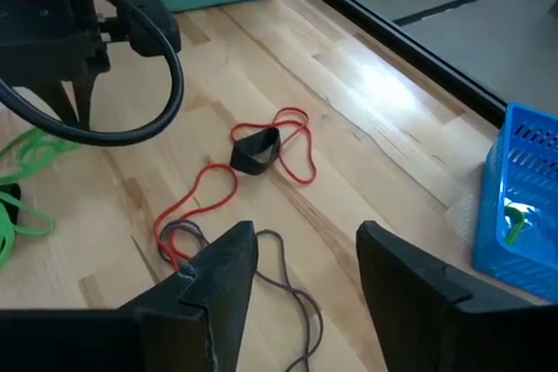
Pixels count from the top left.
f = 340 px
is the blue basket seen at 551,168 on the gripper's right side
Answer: Yes.
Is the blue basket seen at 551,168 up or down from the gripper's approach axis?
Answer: down
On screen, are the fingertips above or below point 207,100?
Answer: Below.
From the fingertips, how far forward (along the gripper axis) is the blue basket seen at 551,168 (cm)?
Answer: 19.8
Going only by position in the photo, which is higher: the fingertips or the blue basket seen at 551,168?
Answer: The blue basket seen at 551,168.
